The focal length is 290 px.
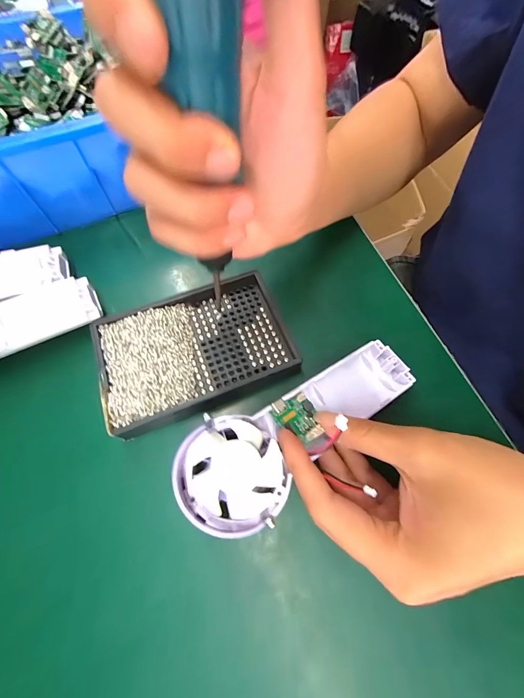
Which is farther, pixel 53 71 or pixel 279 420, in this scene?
pixel 53 71

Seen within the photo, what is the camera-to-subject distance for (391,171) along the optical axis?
269 mm

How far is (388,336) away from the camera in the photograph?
10.02 inches

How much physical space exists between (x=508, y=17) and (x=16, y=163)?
0.35 meters

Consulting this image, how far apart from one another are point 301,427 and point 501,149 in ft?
0.74

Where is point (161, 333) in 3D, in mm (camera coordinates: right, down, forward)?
(-76, -11, 222)

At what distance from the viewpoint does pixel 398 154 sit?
0.26 meters

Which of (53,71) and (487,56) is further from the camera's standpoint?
(53,71)

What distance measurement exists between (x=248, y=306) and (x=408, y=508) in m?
0.17

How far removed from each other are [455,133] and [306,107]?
252mm

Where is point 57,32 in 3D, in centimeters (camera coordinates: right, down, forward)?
(-19.8, -30.7, 28.5)

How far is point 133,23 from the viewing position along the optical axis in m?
0.08

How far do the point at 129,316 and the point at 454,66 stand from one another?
0.996ft

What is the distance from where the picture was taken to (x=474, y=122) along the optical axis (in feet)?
0.88

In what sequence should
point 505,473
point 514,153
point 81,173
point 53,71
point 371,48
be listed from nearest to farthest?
1. point 505,473
2. point 514,153
3. point 81,173
4. point 53,71
5. point 371,48

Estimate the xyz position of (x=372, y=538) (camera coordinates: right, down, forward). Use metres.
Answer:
(0.049, 0.084, 0.130)

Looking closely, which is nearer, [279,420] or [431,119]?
[279,420]

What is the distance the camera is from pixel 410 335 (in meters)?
0.25

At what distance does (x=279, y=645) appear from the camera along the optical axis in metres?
0.39

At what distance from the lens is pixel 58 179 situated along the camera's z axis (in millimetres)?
243

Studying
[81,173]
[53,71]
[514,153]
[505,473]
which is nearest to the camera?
[505,473]

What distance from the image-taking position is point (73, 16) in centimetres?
28.9

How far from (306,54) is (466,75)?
0.619 ft
